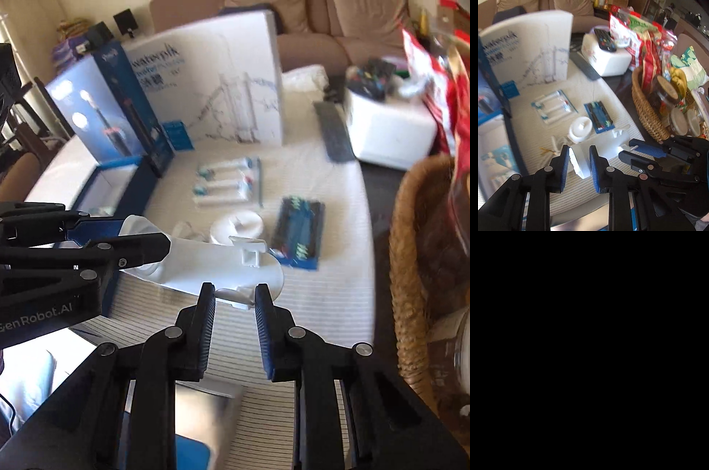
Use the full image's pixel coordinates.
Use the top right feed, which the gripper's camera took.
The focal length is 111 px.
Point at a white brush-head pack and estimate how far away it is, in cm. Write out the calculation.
Position in the image: (552, 105)
Endpoints: (540, 118), (568, 98)
Apparent size = sqrt((568 - 540)^2 + (118 - 98)^2) = 34 px
Actual size: about 8.7 cm
Depth = focal length * actual size / apparent size = 111 * 8.7 / 34 = 28.4 cm
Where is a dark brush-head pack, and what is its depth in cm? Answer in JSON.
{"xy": [600, 116], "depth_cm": 26.6}
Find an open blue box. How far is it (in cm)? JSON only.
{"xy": [491, 143], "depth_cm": 19.8}
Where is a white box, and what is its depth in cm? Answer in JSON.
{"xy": [608, 57], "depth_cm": 27.2}
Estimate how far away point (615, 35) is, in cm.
31.8
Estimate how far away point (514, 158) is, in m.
0.156
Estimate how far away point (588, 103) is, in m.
0.283
